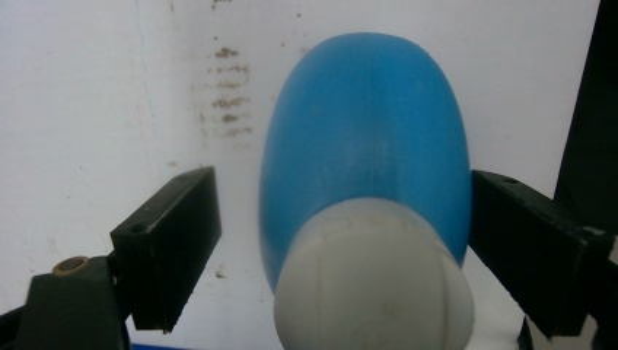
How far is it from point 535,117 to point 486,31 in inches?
2.71

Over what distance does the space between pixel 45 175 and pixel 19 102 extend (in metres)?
0.060

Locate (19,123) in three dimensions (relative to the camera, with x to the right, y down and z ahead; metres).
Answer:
(-0.231, -0.042, 0.251)

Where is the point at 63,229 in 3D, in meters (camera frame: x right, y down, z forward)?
(-0.216, 0.048, 0.276)

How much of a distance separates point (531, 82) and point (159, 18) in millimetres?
258

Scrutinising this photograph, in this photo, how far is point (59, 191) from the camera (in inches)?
10.45

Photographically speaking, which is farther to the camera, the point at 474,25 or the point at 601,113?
the point at 601,113

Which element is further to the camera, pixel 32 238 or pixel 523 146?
pixel 32 238

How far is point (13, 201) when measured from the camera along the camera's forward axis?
0.894ft

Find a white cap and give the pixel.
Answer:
[372,280]

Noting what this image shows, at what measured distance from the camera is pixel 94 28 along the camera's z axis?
225 millimetres

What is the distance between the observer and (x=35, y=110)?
0.246 m

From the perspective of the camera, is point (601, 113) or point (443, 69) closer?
point (443, 69)

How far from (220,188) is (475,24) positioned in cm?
21.4

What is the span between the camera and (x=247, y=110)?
23.2cm

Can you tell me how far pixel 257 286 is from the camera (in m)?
0.275

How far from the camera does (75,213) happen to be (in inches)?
10.64

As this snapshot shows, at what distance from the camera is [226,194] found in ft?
0.828
